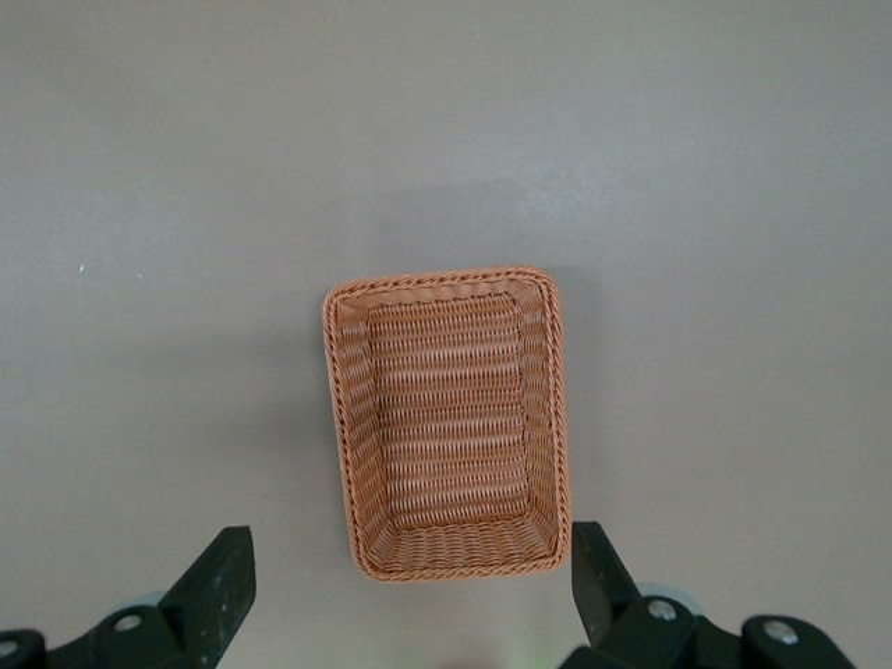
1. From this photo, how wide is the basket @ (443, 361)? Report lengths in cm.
Somewhere near 24.3 centimeters.
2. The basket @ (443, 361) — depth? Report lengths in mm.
The camera is 622 millimeters from the basket @ (443, 361).
